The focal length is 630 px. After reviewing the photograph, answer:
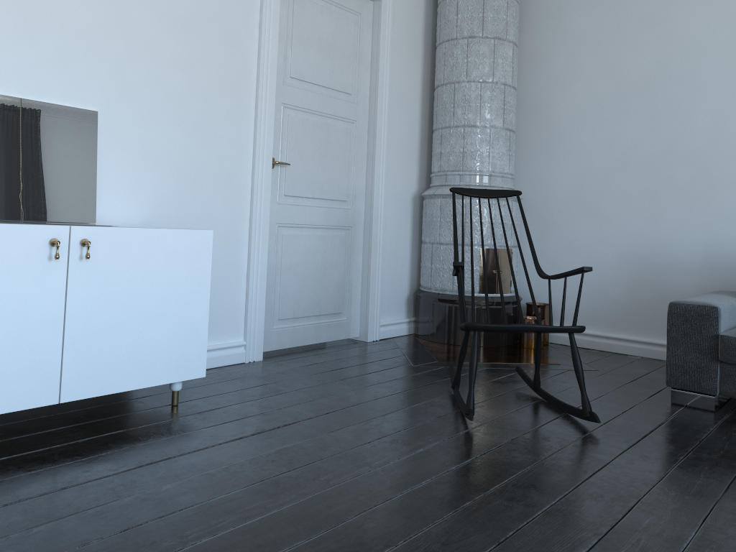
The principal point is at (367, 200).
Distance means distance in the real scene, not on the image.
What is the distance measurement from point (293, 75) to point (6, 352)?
7.57 feet

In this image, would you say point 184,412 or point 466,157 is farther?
point 466,157

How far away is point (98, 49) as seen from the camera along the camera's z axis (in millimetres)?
2854

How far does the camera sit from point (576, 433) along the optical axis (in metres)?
2.47

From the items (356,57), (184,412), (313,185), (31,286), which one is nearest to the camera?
(31,286)

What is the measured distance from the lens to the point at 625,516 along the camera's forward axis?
5.74 ft

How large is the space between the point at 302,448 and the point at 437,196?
2.54 meters

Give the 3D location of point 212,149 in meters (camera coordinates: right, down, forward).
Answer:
(-0.82, -0.27, 3.33)

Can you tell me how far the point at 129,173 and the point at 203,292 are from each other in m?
0.76

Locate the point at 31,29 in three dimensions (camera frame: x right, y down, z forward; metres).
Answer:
(-1.40, -0.71, 2.63)

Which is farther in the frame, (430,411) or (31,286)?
(430,411)

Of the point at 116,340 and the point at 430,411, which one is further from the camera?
the point at 430,411

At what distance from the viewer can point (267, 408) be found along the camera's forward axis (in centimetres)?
263

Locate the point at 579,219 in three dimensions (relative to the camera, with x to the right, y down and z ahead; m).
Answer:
(1.50, 0.13, 4.48)

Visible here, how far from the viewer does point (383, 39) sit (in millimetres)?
4380

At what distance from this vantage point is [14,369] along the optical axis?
2.06 m

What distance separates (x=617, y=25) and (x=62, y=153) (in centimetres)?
362

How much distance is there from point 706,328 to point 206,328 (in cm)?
223

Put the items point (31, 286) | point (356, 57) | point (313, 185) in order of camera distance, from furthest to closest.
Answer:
1. point (356, 57)
2. point (313, 185)
3. point (31, 286)

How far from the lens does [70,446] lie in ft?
6.89

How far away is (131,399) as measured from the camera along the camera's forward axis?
2.67 m

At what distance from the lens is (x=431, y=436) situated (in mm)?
2357

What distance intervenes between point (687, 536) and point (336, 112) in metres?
3.06
